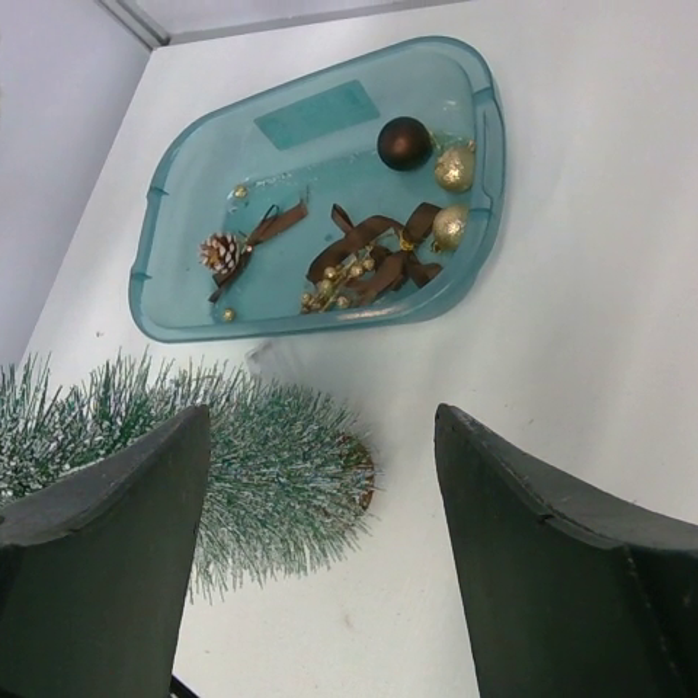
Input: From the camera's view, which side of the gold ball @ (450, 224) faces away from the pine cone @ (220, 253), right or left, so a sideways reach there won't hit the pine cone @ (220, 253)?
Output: right
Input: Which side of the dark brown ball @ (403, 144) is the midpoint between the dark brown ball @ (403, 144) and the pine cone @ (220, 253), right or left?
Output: left
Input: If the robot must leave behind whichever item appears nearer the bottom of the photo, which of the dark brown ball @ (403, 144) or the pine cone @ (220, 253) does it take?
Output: the dark brown ball
